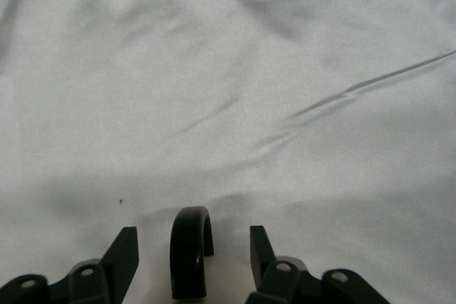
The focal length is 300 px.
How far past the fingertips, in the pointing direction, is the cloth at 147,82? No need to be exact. 6 centimetres
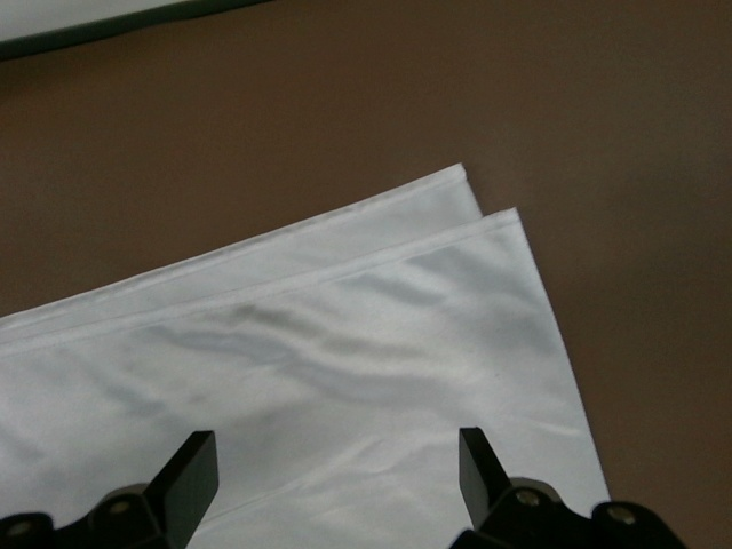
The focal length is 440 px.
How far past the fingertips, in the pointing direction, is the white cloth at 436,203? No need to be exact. 15 centimetres
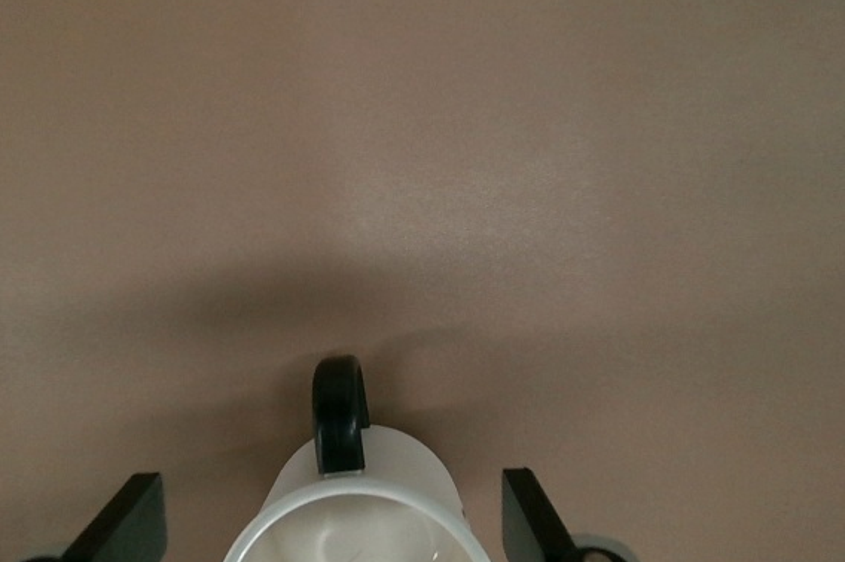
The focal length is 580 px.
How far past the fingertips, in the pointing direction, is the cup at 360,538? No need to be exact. 10 centimetres
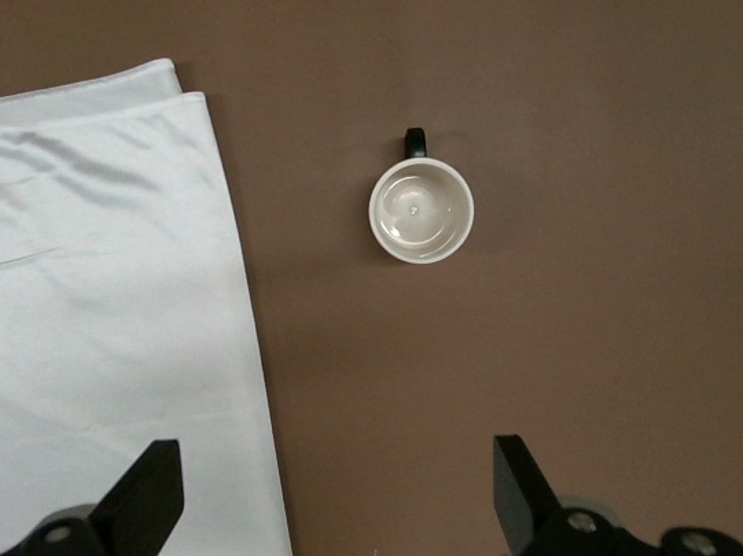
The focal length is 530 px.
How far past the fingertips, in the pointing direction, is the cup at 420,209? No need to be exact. 40 centimetres
